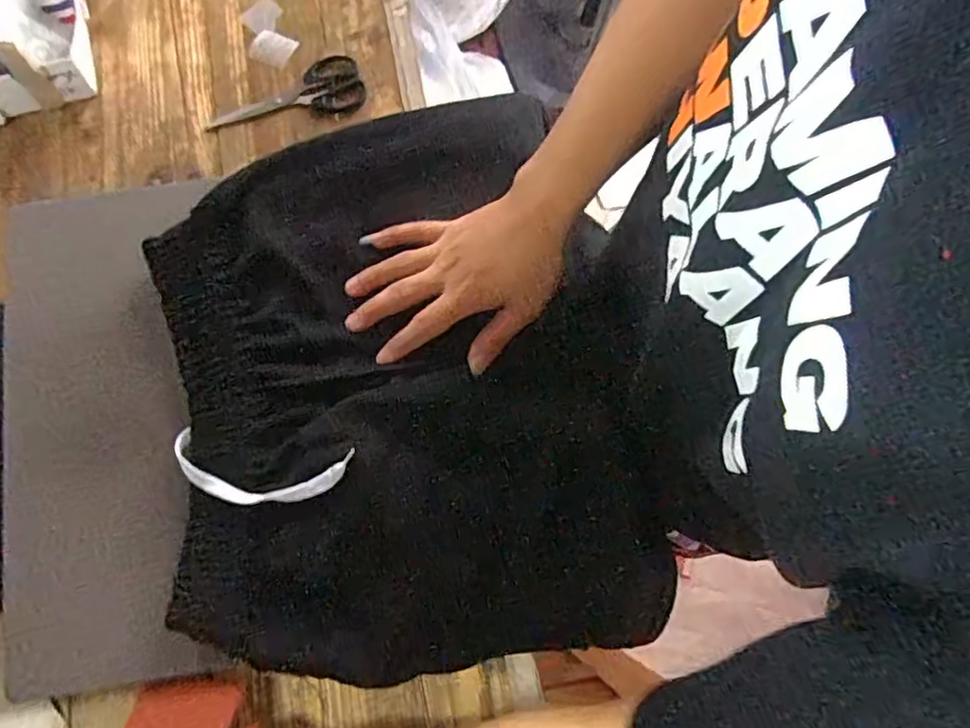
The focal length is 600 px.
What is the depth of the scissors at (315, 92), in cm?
67.3
